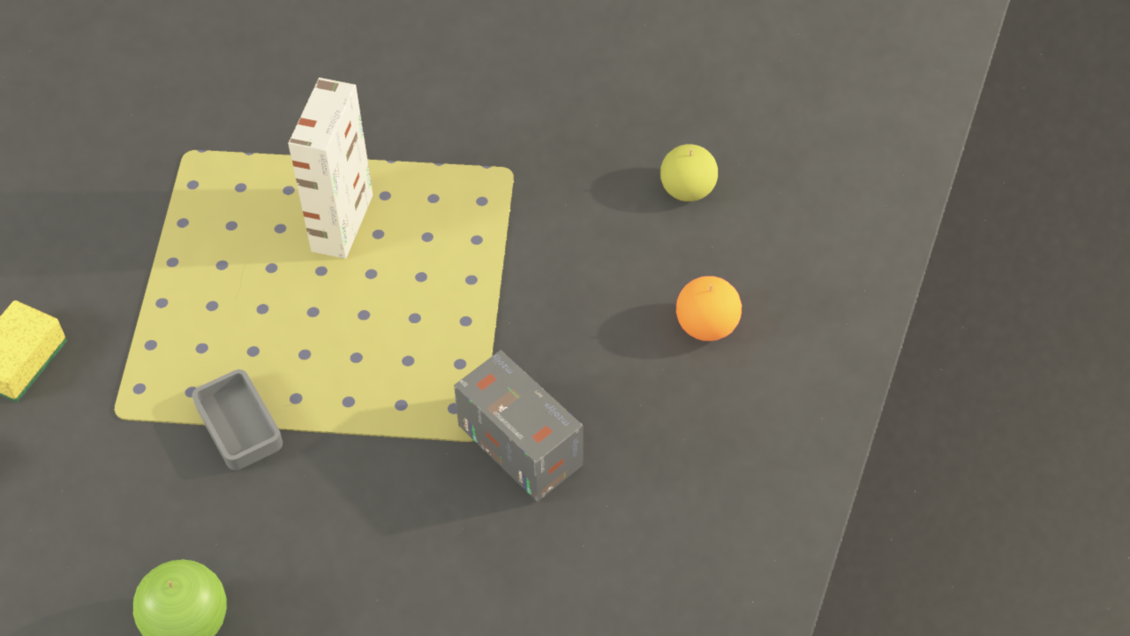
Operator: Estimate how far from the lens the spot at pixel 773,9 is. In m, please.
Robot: 2.02
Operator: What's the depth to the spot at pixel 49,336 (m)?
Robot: 1.71
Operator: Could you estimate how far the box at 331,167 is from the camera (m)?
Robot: 1.69
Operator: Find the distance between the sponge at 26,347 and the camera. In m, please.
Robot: 1.70
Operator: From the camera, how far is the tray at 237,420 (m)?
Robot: 1.69
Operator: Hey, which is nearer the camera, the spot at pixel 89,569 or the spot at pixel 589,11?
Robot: spot at pixel 89,569
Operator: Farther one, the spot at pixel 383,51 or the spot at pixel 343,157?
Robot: spot at pixel 383,51
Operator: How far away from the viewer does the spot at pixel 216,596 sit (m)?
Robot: 1.52
